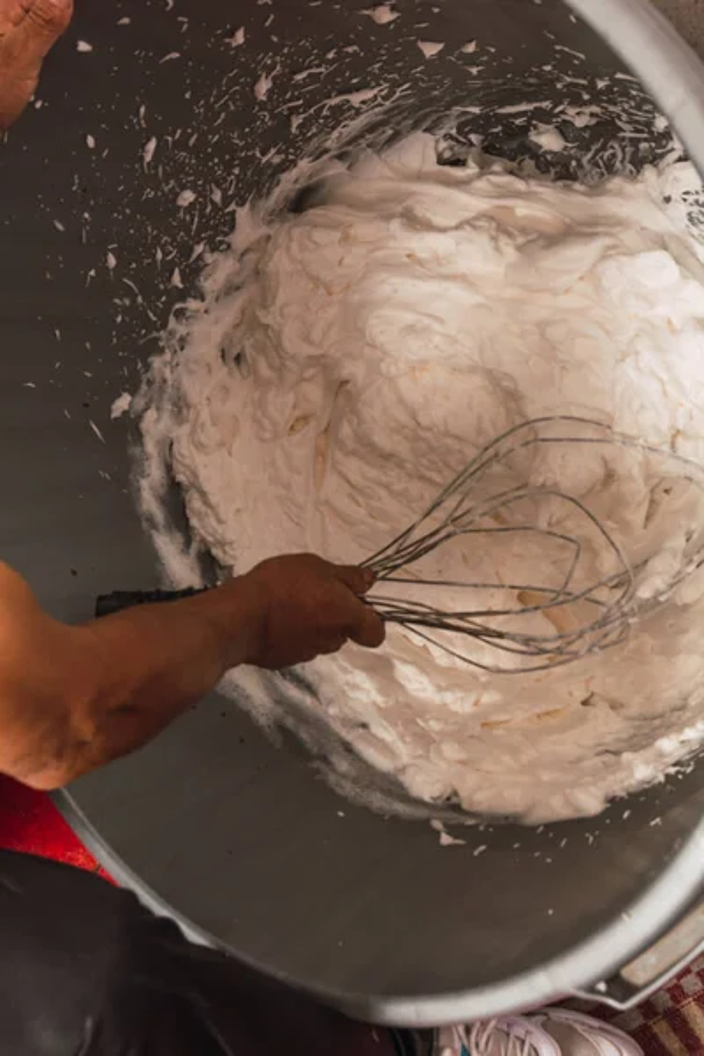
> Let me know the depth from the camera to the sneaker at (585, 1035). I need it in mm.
1046 millimeters
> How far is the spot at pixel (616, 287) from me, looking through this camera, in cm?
83.0 centimeters
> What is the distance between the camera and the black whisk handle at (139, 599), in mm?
786 millimeters
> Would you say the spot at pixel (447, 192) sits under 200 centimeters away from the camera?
yes
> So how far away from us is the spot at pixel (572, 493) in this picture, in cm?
88.4 centimeters
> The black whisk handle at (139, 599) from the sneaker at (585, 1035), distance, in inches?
25.3 inches
